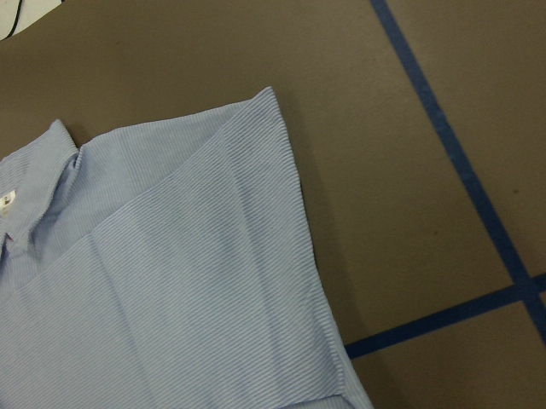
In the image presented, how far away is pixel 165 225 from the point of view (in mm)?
322

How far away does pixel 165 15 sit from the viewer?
0.36 meters

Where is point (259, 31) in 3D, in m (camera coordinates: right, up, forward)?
(-0.012, 0.141, 0.324)

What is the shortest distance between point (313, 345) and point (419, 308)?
74mm

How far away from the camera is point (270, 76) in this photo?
1.036 feet

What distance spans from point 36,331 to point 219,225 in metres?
0.20

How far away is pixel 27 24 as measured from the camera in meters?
0.42

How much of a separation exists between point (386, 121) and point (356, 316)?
13.9cm

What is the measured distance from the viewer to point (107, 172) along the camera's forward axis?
0.35 meters

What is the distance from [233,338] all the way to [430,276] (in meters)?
0.15

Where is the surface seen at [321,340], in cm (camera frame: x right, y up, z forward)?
(3.1, -9.2, 26.4)

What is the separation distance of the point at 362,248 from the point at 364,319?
0.05m

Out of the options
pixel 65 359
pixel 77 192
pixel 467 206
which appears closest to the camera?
pixel 467 206

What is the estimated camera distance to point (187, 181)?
321mm

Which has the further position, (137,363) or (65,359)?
(65,359)

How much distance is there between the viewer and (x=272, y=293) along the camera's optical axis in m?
0.28

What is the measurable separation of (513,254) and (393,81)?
5.57 inches

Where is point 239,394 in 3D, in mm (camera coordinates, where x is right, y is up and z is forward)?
(-25, -136, 280)

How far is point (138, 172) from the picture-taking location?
1.110 feet

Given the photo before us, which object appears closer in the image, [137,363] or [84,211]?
[137,363]

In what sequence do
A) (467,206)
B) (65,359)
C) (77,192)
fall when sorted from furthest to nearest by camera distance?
(77,192) > (65,359) > (467,206)

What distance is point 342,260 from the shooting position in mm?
278

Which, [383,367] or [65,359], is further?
[65,359]
